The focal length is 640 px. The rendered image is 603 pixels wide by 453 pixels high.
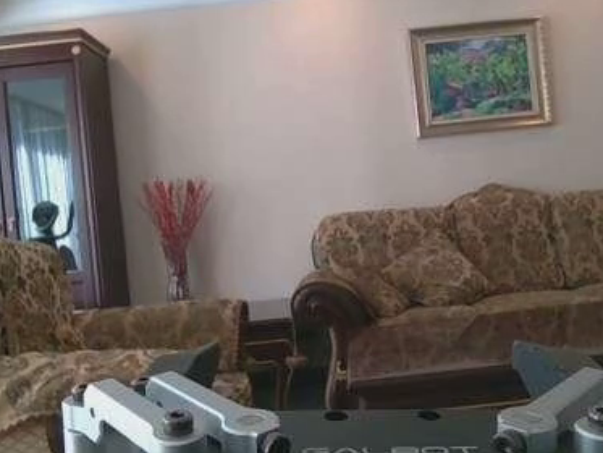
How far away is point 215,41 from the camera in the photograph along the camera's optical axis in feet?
12.346

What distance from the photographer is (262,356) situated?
290.9cm

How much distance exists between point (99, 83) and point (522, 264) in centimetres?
254.6

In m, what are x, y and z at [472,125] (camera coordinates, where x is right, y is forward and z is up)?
(1.006, 3.672, 0.592)

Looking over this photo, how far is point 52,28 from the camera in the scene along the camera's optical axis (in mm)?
3823

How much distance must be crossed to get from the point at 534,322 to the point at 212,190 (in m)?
2.170

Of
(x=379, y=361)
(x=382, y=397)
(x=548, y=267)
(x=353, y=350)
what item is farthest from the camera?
(x=548, y=267)

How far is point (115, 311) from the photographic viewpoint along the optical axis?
2.365 meters

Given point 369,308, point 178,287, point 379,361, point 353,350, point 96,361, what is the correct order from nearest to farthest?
point 96,361, point 379,361, point 353,350, point 369,308, point 178,287

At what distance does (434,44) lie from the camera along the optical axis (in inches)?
144.77

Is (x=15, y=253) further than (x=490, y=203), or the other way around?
(x=490, y=203)

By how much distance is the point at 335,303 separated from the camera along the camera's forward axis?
2818 millimetres

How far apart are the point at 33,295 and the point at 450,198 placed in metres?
2.394

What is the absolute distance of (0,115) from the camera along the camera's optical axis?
341.1cm

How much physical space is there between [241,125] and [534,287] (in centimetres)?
187.8

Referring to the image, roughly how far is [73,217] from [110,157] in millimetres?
456

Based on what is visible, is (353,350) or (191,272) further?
(191,272)

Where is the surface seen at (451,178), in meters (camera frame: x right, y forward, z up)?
(0.883, 3.690, 0.279)

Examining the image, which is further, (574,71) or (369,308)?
(574,71)

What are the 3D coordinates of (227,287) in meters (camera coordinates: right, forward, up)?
(-0.430, 3.773, -0.354)

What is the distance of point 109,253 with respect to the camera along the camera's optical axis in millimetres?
3554

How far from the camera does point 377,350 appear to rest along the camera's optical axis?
199.7cm

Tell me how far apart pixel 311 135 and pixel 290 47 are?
0.532 m
